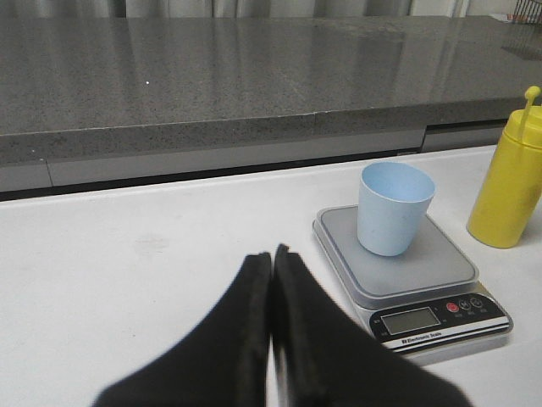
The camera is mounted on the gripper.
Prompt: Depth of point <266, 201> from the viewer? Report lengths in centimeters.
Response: About 58 centimeters

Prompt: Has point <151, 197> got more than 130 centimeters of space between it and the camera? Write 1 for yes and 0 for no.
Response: 0

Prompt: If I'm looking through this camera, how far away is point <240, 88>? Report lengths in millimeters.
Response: About 674 millimeters

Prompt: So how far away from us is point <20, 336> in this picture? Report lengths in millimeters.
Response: About 387 millimeters

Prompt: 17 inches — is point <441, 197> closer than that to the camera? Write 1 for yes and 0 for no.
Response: 0

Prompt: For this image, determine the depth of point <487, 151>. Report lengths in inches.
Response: About 29 inches

